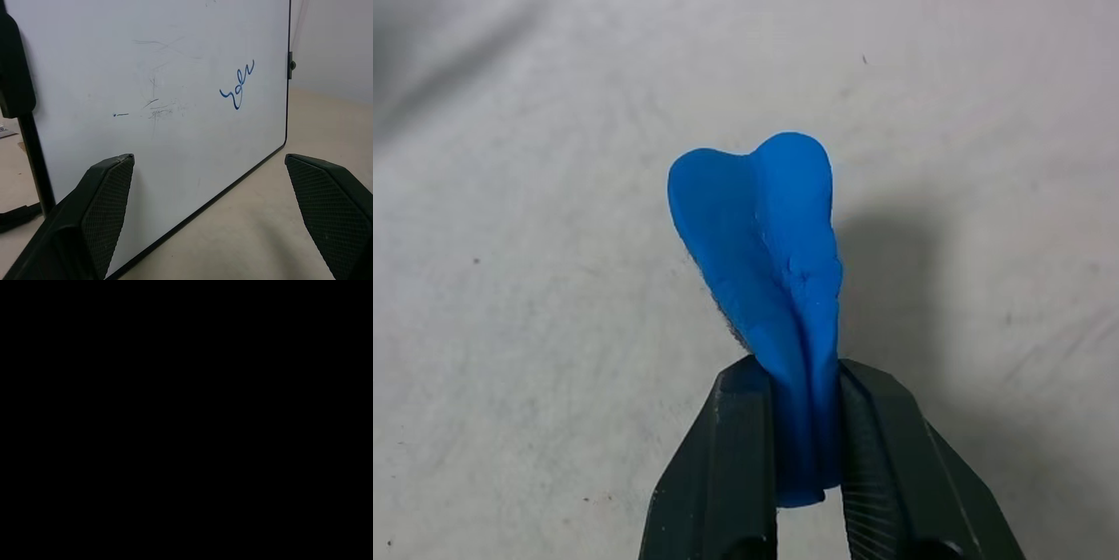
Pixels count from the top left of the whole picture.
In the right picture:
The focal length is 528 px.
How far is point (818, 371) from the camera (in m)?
0.088
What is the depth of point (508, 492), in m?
0.145
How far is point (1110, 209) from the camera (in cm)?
12.9
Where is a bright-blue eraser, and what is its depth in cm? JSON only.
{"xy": [768, 284], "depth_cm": 9.2}
